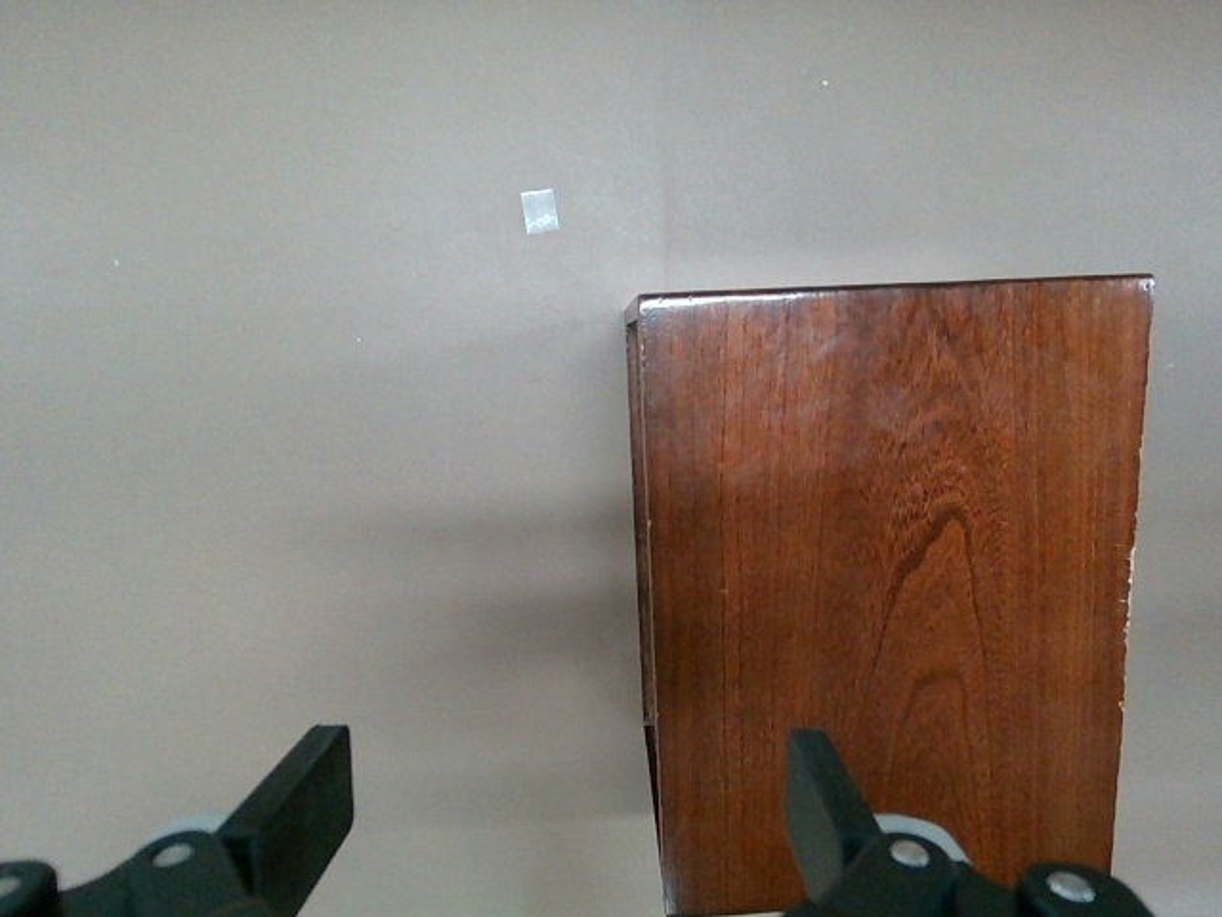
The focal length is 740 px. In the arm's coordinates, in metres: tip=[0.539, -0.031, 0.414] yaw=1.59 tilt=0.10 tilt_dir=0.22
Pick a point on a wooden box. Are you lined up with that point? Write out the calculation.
Wooden box: at (884, 476)
Going straight down, the gripper lands at: (592, 445)
Error right in the image ≈ 0.150 m
Error up in the image ≈ 0.014 m (as if seen from straight overhead; perspective puts the point's pixel below the landing spot)
Image right, in the arm's axes = (cos(yaw), sin(yaw)) = (cos(1.59), sin(1.59)) = (-0.019, 1.000)
Image up, in the arm's axes = (-sin(yaw), cos(yaw)) = (-1.000, -0.019)
Move = error right × image right + error up × image up = 0.150 × (-0.019, 1.000) + 0.014 × (-1.000, -0.019) = (-0.017, 0.150) m
Goal = tip + move = (0.539, -0.031) + (-0.017, 0.150) = (0.522, 0.119) m
Distance to move = √((-0.017)² + 0.150²) = 0.151 m
Lined up (within 0.02 m)? 0.151 ≥ 0.02, so no
